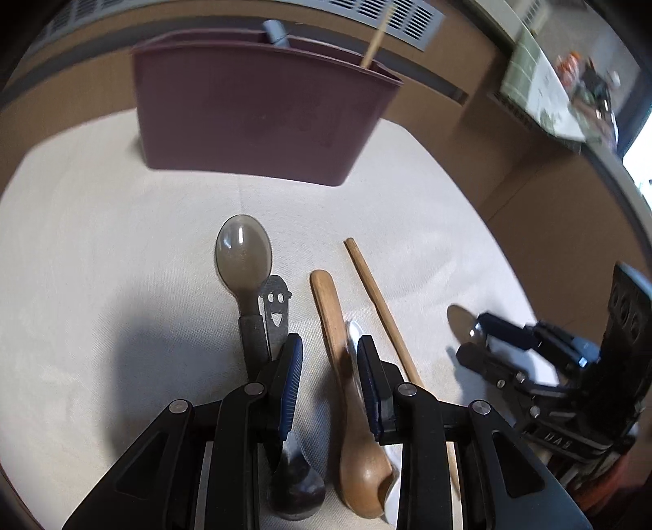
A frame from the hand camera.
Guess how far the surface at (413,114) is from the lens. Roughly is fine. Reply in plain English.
The range from the camera to the surface at (413,114) is 348 mm.
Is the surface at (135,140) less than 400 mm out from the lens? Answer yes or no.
Yes
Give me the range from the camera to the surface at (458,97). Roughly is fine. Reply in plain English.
Looking through the camera, the surface at (458,97) is about 334 mm away.
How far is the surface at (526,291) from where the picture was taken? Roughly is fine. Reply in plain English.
In camera coordinates, the surface at (526,291) has a depth of 617 mm.
